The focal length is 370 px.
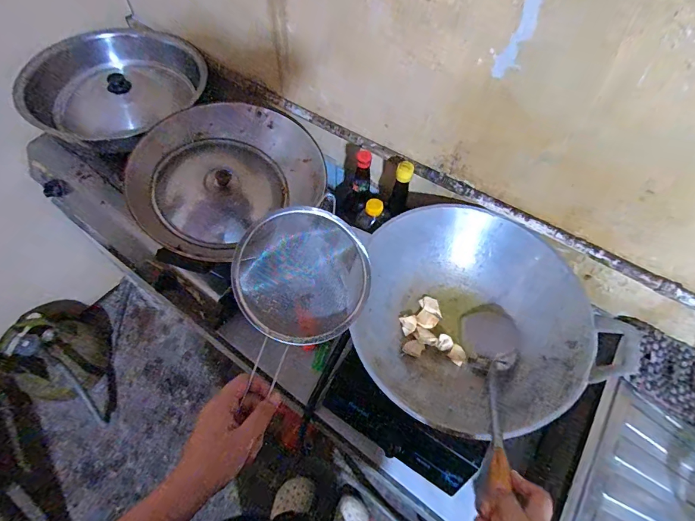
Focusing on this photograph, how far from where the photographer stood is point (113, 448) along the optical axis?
1249 mm

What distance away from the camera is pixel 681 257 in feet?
1.927

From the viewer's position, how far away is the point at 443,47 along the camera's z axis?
576mm

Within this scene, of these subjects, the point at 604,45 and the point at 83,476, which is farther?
the point at 83,476

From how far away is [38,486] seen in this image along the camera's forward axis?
1135mm

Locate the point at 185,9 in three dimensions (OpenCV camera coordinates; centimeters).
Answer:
(-47.9, -74.4, 107.3)

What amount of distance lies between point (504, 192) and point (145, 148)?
28.50 inches

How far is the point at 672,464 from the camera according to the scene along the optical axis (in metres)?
0.607

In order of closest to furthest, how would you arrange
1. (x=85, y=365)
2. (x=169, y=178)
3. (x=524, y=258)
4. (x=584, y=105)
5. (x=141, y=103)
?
1. (x=584, y=105)
2. (x=524, y=258)
3. (x=169, y=178)
4. (x=141, y=103)
5. (x=85, y=365)

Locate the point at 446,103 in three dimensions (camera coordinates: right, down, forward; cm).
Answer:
(17.1, -27.2, 64.7)

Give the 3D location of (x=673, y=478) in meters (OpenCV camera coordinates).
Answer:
(0.506, 0.338, 0.596)

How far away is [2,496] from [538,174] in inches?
65.66

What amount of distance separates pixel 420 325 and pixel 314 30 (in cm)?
60.4

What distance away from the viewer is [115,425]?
126.9 centimetres

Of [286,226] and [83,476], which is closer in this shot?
[286,226]

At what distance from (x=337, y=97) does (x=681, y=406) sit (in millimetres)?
828

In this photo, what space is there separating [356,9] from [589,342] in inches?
26.45

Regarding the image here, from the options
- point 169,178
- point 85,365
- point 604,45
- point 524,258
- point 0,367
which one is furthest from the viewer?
point 85,365

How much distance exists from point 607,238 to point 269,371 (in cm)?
66.1

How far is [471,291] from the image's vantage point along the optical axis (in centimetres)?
72.7

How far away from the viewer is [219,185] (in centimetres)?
75.9

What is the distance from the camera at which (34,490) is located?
1.127 metres
